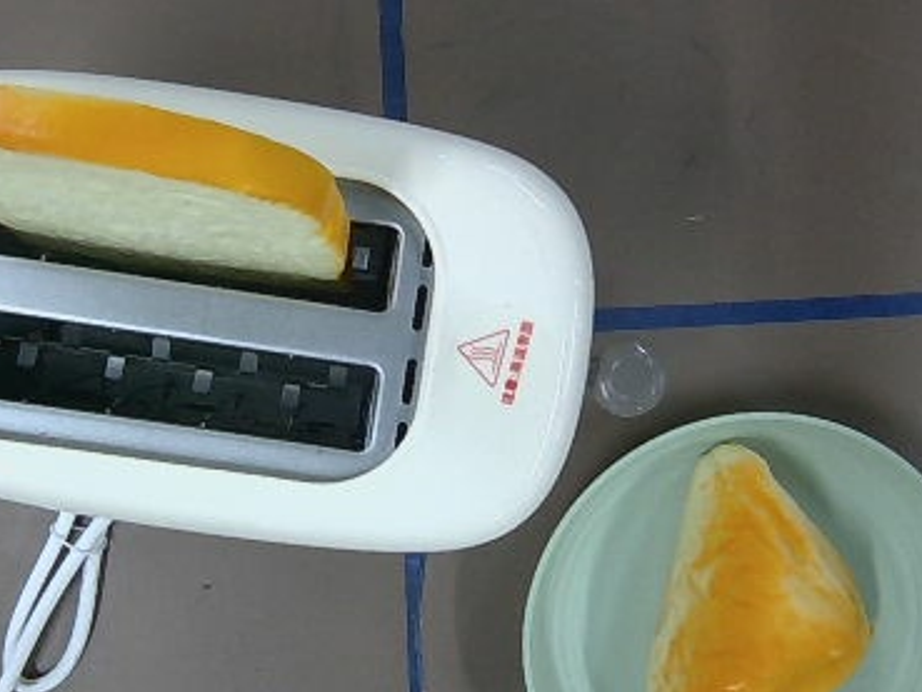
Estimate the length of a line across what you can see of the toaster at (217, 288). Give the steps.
Real span: about 12.8 cm
Endpoints: (181, 529), (246, 97)
Span in pixels = sqrt((246 - 181)^2 + (529 - 97)^2) = 437 px
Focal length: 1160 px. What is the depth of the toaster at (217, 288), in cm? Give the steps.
Depth = focal length * real span / span in pixels = 1160 * 12.8 / 437 = 34.0 cm
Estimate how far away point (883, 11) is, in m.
0.49
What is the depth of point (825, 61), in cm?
49.3
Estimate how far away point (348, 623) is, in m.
0.52
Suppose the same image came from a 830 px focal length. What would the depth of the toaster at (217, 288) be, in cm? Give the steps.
Depth = focal length * real span / span in pixels = 830 * 12.8 / 437 = 24.3 cm
